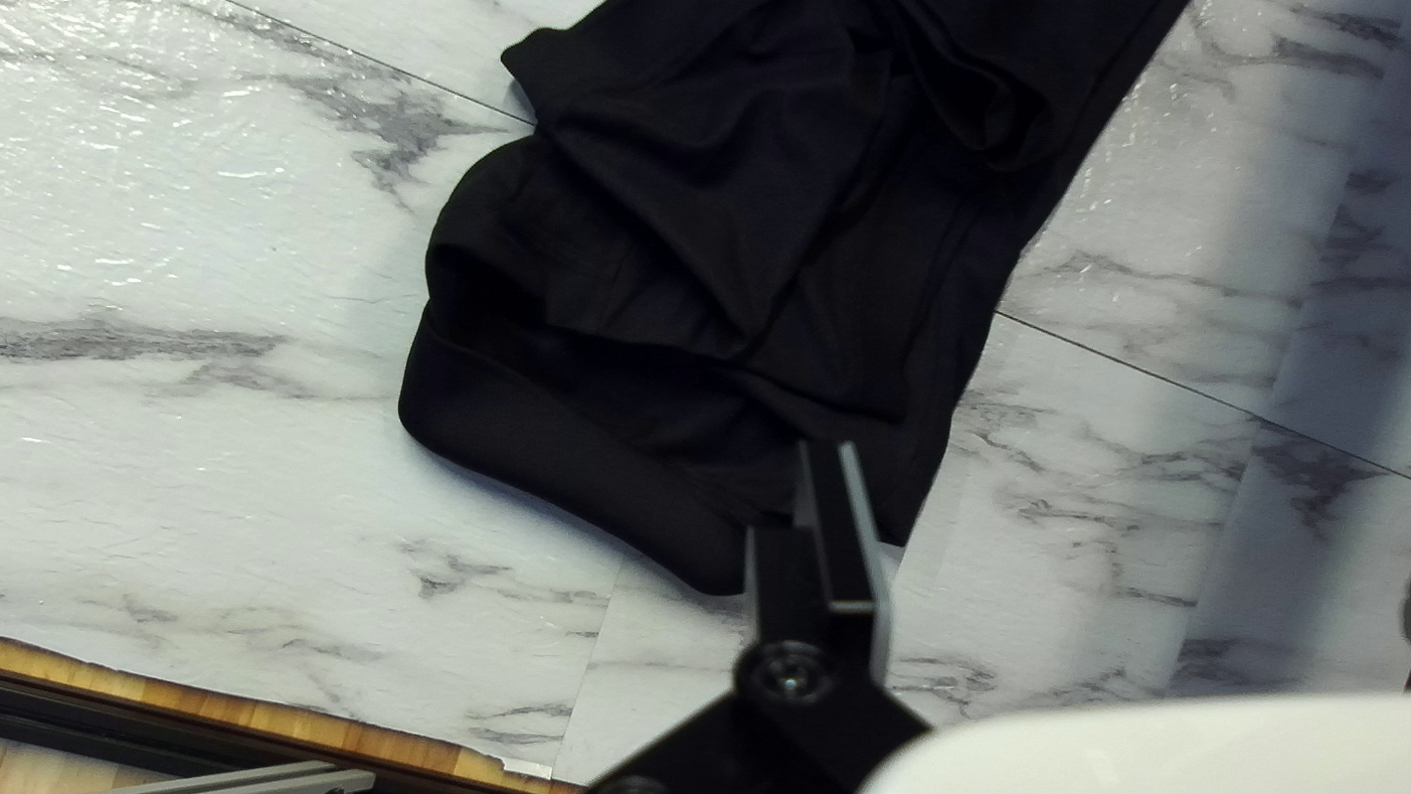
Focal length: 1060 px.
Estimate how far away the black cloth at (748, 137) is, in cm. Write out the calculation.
Real size ≈ 23.5 cm
Edges: (545, 29), (1007, 276)
Size in the image = √((1007 − 545)² + (276 − 29)²) = 524 px
Depth = focal length × real size / size in the image = 1060 × 23.5 / 524 = 47.5 cm
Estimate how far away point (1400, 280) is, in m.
0.580
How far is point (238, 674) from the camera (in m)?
0.449
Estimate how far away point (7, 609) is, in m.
0.423
